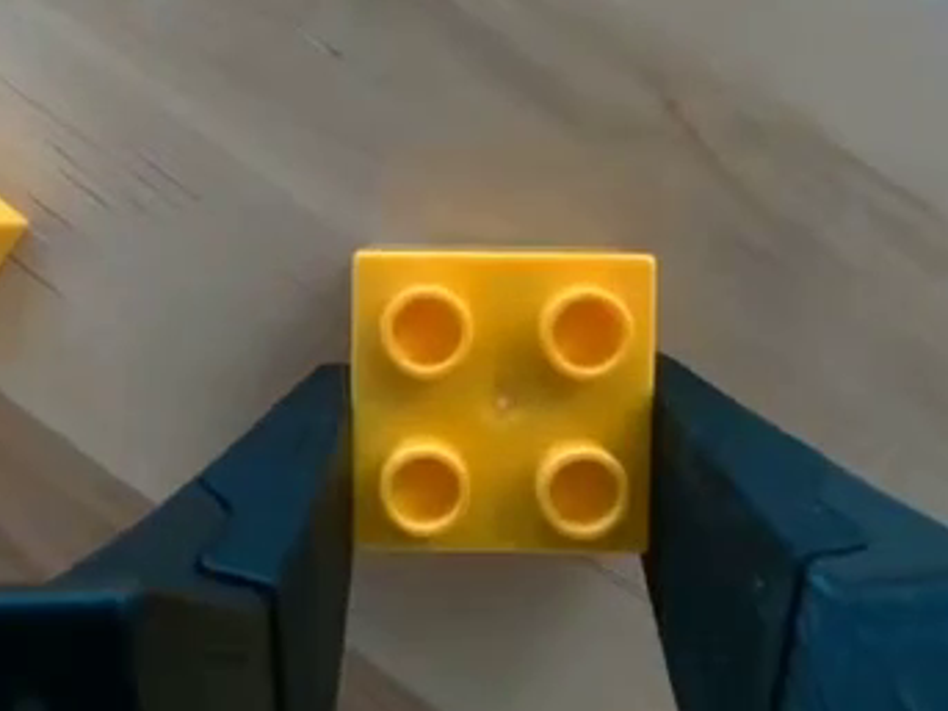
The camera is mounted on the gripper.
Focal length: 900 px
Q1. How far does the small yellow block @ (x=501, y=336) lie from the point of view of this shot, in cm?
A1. around 9.2 cm

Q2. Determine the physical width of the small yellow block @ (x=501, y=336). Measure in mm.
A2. around 31 mm

